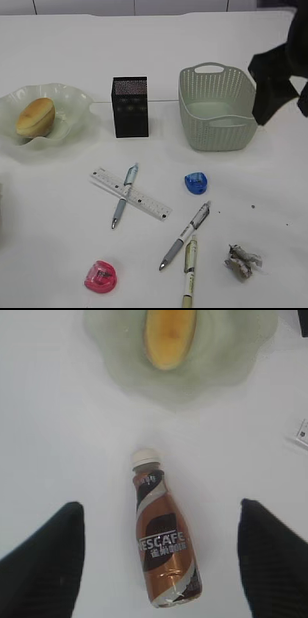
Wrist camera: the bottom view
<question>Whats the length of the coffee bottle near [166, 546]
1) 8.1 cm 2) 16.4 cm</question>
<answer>2</answer>
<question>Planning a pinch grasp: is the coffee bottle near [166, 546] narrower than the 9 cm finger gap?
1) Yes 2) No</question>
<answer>1</answer>
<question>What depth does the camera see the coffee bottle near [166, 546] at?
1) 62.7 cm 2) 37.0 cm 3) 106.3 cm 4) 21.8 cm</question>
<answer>2</answer>
